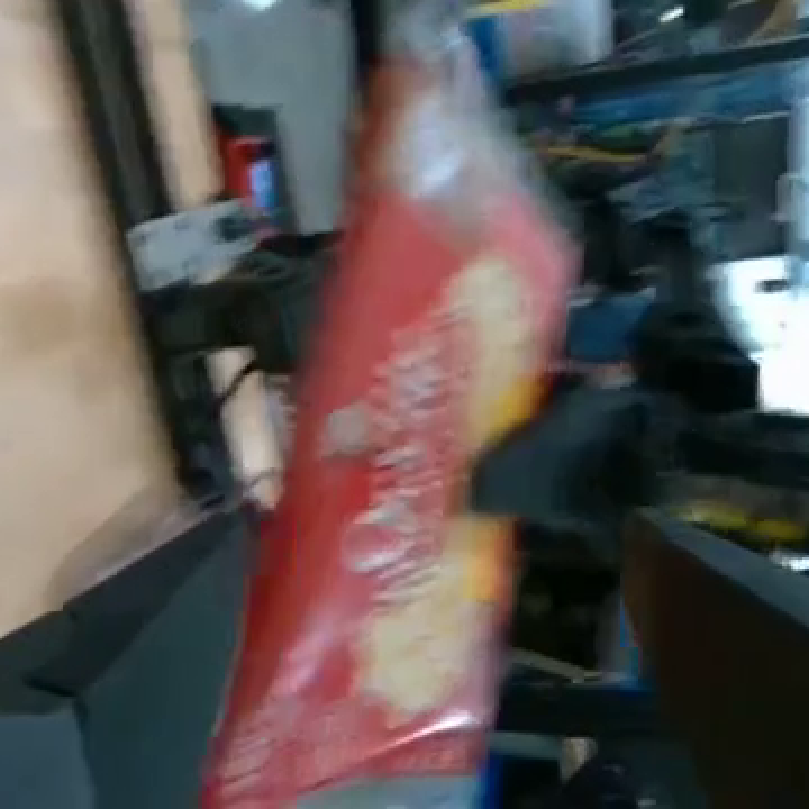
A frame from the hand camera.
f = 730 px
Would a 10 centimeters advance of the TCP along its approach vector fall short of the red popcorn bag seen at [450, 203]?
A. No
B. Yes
A.

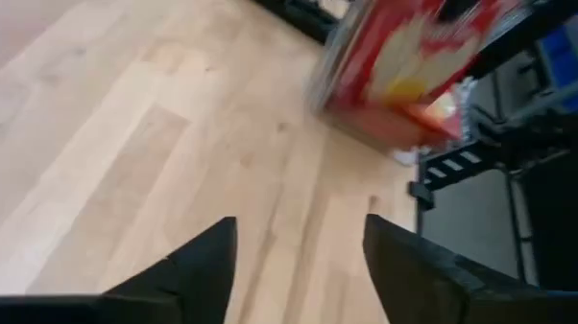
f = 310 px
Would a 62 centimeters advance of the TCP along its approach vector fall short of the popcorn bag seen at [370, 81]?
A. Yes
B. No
B.

